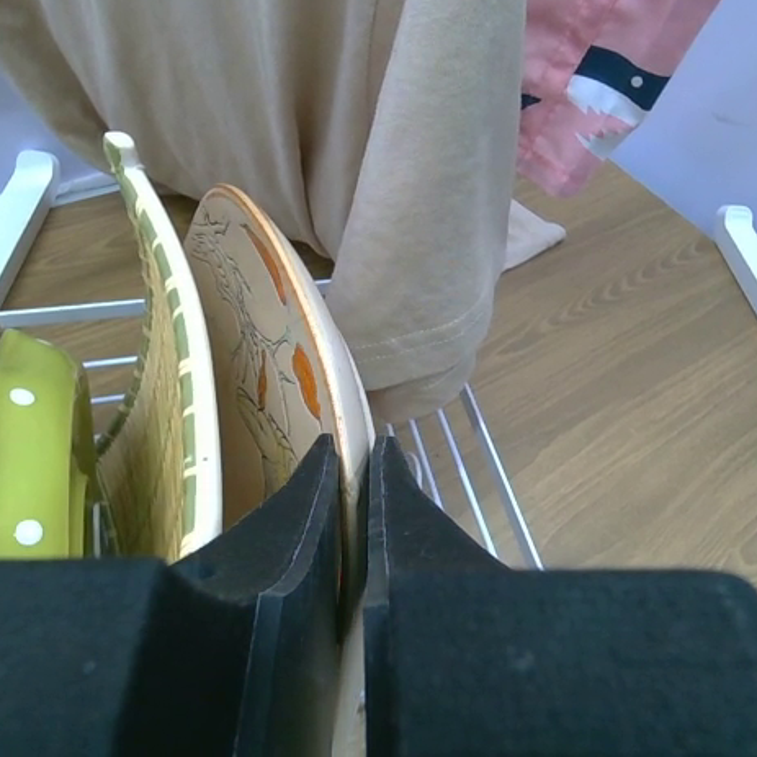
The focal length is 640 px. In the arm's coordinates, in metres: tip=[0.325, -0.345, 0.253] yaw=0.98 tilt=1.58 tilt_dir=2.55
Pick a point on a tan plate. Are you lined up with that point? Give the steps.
Tan plate: at (290, 388)
Going straight down, the gripper lands at: (359, 453)
Offset right in the picture ≈ -0.019 m
Offset up in the picture ≈ 0.025 m
Picture right, in the arm's axes = (cos(yaw), sin(yaw)) = (cos(0.98), sin(0.98)) = (0.557, 0.830)
Picture up, in the arm's axes = (-sin(yaw), cos(yaw)) = (-0.830, 0.557)
Move = offset right * picture right + offset up * picture up = -0.019 * (0.557, 0.830) + 0.025 * (-0.830, 0.557) = (-0.031, -0.002) m
Target = tip + move = (0.325, -0.345) + (-0.031, -0.002) = (0.294, -0.347) m
Length of the move = sqrt((-0.031)^2 + (-0.002)^2) = 0.031 m
Lined up (within 0.02 m)? 0.031 >= 0.02, so no
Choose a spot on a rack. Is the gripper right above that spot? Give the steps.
Rack: at (456, 447)
Going straight down, the gripper lands at: (359, 453)
Offset right in the picture ≈ 0.082 m
Offset up in the picture ≈ 0.155 m
Picture right, in the arm's axes = (cos(yaw), sin(yaw)) = (cos(0.98), sin(0.98)) = (0.557, 0.830)
Picture up, in the arm's axes = (-sin(yaw), cos(yaw)) = (-0.830, 0.557)
Move = offset right * picture right + offset up * picture up = 0.082 * (0.557, 0.830) + 0.155 * (-0.830, 0.557) = (-0.083, 0.154) m
Target = tip + move = (0.325, -0.345) + (-0.083, 0.154) = (0.242, -0.191) m
Length of the move = sqrt((-0.083)^2 + 0.154^2) = 0.175 m
Lined up (within 0.02 m)? 0.175 >= 0.02, so no
